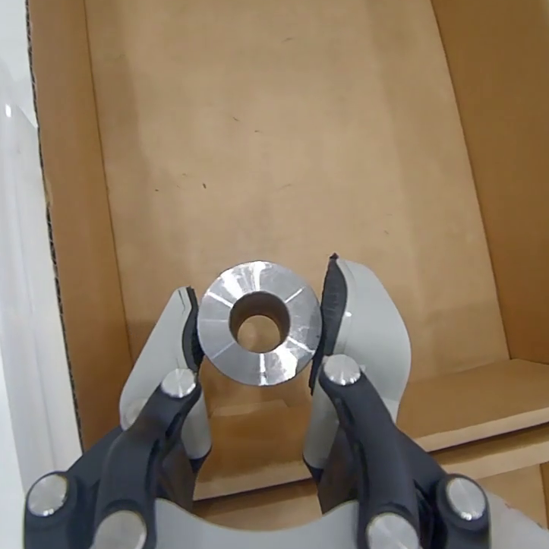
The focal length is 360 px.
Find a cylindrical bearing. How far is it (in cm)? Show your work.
Location: (250, 288)
Opposite edges: (216, 366), (303, 280)
Apparent span = √((303 − 216)² + (366 − 280)²) = 122 px
True span ≈ 3.7 cm
Depth = focal length × true span / apparent span = 360 × 3.7 / 122 = 10.9 cm
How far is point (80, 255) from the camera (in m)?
0.137
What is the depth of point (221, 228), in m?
0.189
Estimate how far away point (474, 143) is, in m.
0.195
